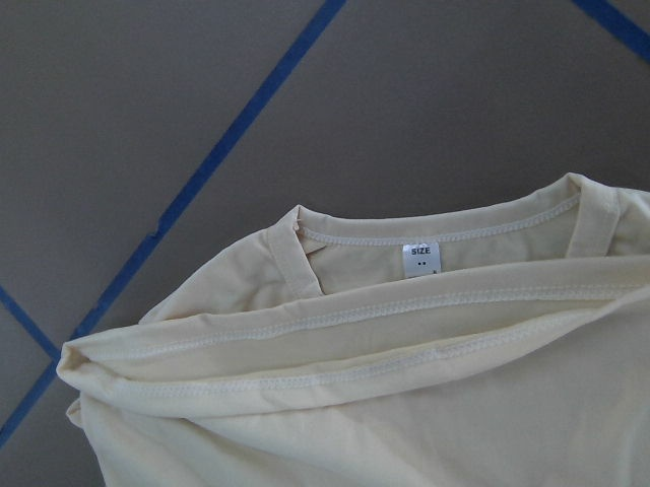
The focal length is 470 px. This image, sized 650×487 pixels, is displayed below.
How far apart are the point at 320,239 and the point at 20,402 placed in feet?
0.890

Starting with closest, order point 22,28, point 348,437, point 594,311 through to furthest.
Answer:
point 594,311 < point 348,437 < point 22,28

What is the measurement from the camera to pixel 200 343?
0.997 feet

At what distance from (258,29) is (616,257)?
237 mm

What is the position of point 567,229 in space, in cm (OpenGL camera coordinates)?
(12.7, 0.6, -24.7)

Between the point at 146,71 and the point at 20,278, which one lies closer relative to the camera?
the point at 146,71

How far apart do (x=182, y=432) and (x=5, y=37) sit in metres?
0.303

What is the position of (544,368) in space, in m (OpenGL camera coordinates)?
(0.119, -0.069, -0.255)

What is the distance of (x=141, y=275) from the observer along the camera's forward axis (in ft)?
1.037

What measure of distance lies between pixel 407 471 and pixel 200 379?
0.139 m

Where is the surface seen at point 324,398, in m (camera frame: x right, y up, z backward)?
(-0.001, -0.096, -0.289)

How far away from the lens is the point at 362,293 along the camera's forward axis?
0.905 feet

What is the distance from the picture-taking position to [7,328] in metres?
0.354

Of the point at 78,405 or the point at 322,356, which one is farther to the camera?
the point at 78,405

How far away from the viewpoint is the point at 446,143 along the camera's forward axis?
0.259 meters

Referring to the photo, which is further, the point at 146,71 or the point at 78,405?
the point at 78,405

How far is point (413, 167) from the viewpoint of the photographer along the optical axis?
0.265 m

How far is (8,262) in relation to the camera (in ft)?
1.137

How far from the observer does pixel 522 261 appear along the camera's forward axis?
25.4 cm

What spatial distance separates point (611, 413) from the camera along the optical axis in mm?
248

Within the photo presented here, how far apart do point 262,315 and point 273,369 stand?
0.036 meters

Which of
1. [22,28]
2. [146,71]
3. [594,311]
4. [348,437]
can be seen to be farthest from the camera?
[22,28]

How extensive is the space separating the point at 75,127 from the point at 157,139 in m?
0.064
